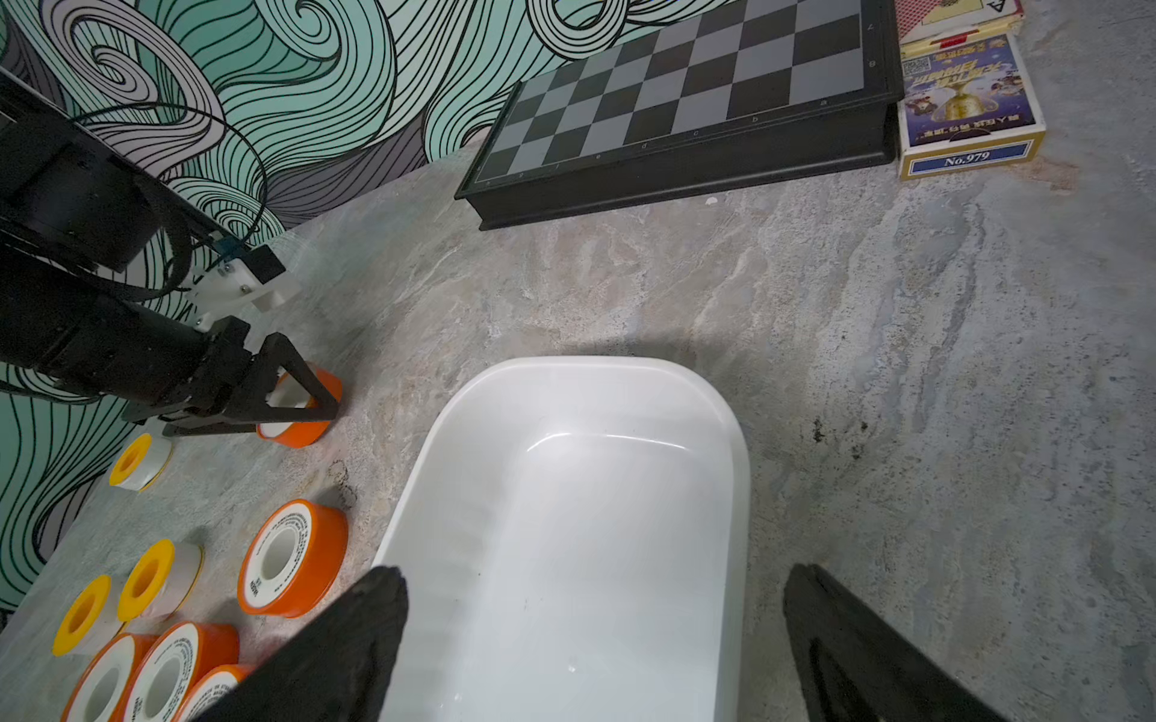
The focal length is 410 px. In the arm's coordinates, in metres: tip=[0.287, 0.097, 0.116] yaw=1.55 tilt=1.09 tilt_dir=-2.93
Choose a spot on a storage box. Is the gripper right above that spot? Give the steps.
Storage box: pixel (969, 109)
Going straight down, the gripper lands at: (693, 613)
Offset right in the picture ≈ 0.191 m
Offset up in the picture ≈ 0.230 m
Picture right, in the arm's axes = (cos(yaw), sin(yaw)) = (cos(1.55), sin(1.55)) = (0.021, 1.000)
Picture up, in the arm's axes = (-sin(yaw), cos(yaw)) = (-1.000, 0.021)
Move = offset right × picture right + offset up × picture up = 0.191 × (0.021, 1.000) + 0.230 × (-1.000, 0.021) = (-0.226, 0.196) m
New position = tip + move = (0.287, 0.097) + (-0.226, 0.196) = (0.061, 0.293) m
Length of the move = √((-0.226)² + 0.196²) = 0.299 m
Lined up (within 0.02 m)? 0.299 ≥ 0.02, so no
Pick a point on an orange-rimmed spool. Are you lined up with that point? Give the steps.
Orange-rimmed spool: pixel (294, 555)
Going straight down, the gripper lands at: (693, 613)
Offset right in the picture ≈ -0.264 m
Offset up in the picture ≈ 0.035 m
Picture right, in the arm's axes = (cos(yaw), sin(yaw)) = (cos(1.55), sin(1.55)) = (0.021, 1.000)
Picture up, in the arm's axes = (-sin(yaw), cos(yaw)) = (-1.000, 0.021)
Move = offset right × picture right + offset up × picture up = -0.264 × (0.021, 1.000) + 0.035 × (-1.000, 0.021) = (-0.041, -0.263) m
New position = tip + move = (0.287, 0.097) + (-0.041, -0.263) = (0.246, -0.166) m
Length of the move = √((-0.041)² + (-0.263)²) = 0.266 m
Lined up (within 0.02 m)? 0.266 ≥ 0.02, so no
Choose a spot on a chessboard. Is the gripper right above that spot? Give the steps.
Chessboard: pixel (764, 64)
Going straight down, the gripper lands at: (693, 613)
Offset right in the picture ≈ 0.101 m
Offset up in the picture ≈ 0.319 m
Picture right, in the arm's axes = (cos(yaw), sin(yaw)) = (cos(1.55), sin(1.55)) = (0.021, 1.000)
Picture up, in the arm's axes = (-sin(yaw), cos(yaw)) = (-1.000, 0.021)
Move = offset right × picture right + offset up × picture up = 0.101 × (0.021, 1.000) + 0.319 × (-1.000, 0.021) = (-0.317, 0.108) m
New position = tip + move = (0.287, 0.097) + (-0.317, 0.108) = (-0.030, 0.205) m
Length of the move = √((-0.317)² + 0.108²) = 0.335 m
Lined up (within 0.02 m)? 0.335 ≥ 0.02, so no
